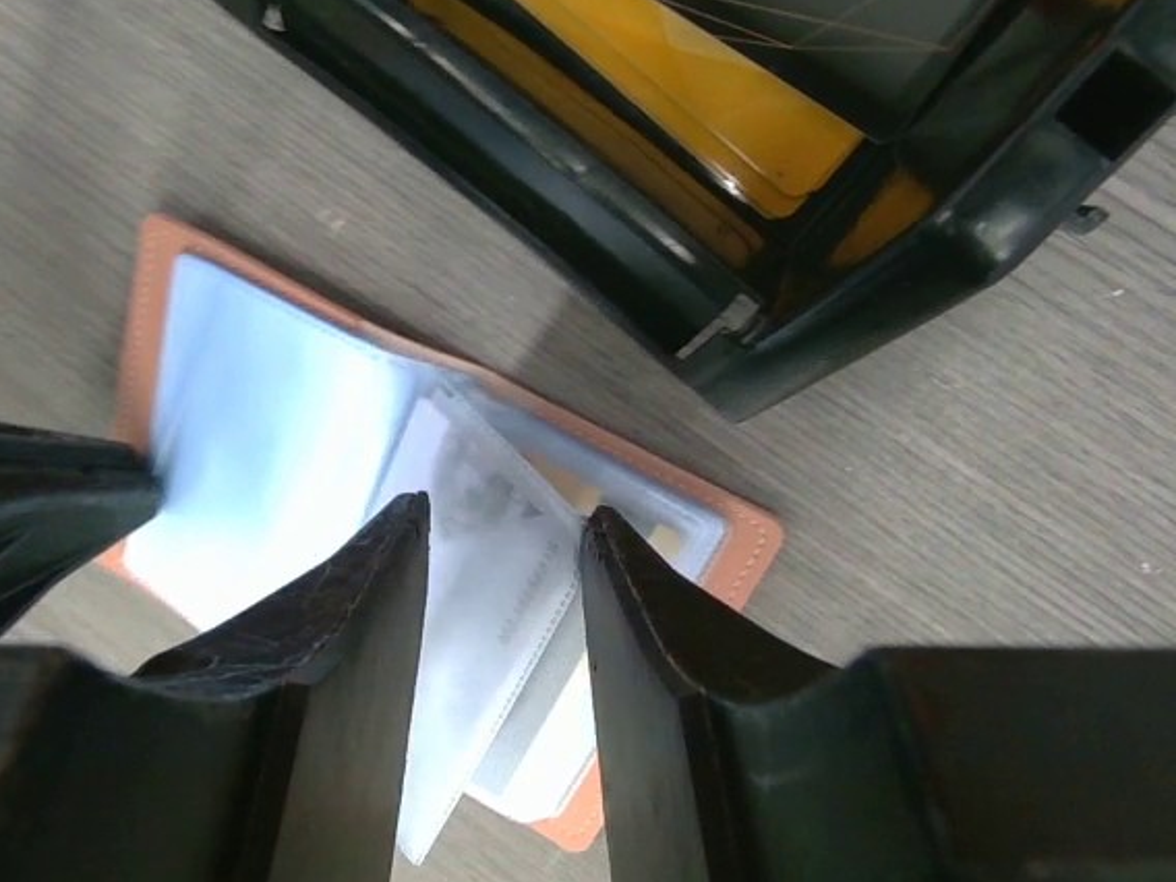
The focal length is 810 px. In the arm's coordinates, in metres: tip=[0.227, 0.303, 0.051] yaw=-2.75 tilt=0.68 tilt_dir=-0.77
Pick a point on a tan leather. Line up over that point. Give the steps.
Tan leather: at (742, 564)
Going straight down, the gripper lands at: (534, 481)
Gap right in the image ≈ 0.043 m
Gap up in the image ≈ -0.018 m
Image right, in the arm's axes = (cos(yaw), sin(yaw)) = (cos(-2.75), sin(-2.75)) = (-0.924, -0.382)
Image up, in the arm's axes = (-sin(yaw), cos(yaw)) = (0.382, -0.924)
Move = gap right × image right + gap up × image up = 0.043 × (-0.924, -0.382) + (-0.018) × (0.382, -0.924) = (-0.047, 0.000) m
Target = tip + move = (0.227, 0.303) + (-0.047, 0.000) = (0.180, 0.303) m
Distance to move = √((-0.047)² + 0.000²) = 0.047 m
Lined up already (within 0.02 m)? 0.047 ≥ 0.02, so no
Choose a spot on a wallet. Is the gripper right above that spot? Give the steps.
Wallet: at (280, 415)
Going straight down, the gripper lands at: (534, 481)
Gap right in the image ≈ -0.062 m
Gap up in the image ≈ 0.008 m
Image right, in the arm's axes = (cos(yaw), sin(yaw)) = (cos(-2.75), sin(-2.75)) = (-0.924, -0.382)
Image up, in the arm's axes = (-sin(yaw), cos(yaw)) = (0.382, -0.924)
Move = gap right × image right + gap up × image up = -0.062 × (-0.924, -0.382) + 0.008 × (0.382, -0.924) = (0.060, 0.016) m
Target = tip + move = (0.227, 0.303) + (0.060, 0.016) = (0.287, 0.319) m
Distance to move = √(0.060² + 0.016²) = 0.062 m
Lined up (within 0.02 m)? 0.062 ≥ 0.02, so no
